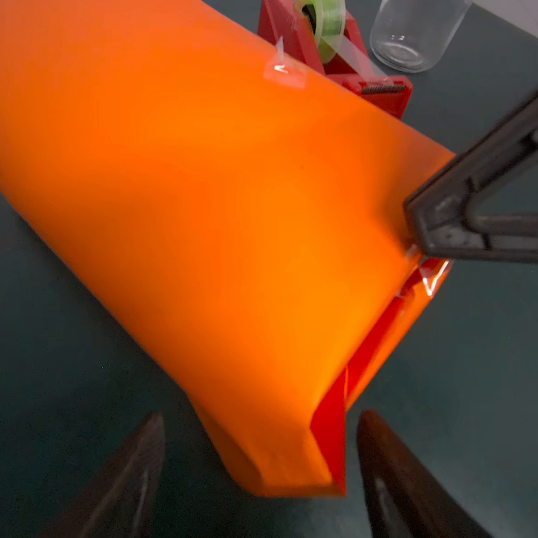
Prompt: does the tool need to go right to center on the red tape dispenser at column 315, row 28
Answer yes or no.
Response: yes

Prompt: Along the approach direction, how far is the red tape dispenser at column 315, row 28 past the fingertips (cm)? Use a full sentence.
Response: In the pointing direction, the distance still to close between the jaws and the red tape dispenser at column 315, row 28 is 19.2 cm.

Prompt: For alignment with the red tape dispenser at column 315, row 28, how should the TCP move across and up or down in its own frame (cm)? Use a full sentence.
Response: To line the gripper up with the red tape dispenser at column 315, row 28 in its own frame, it should move 4.2 cm to the right and 12.8 cm up.

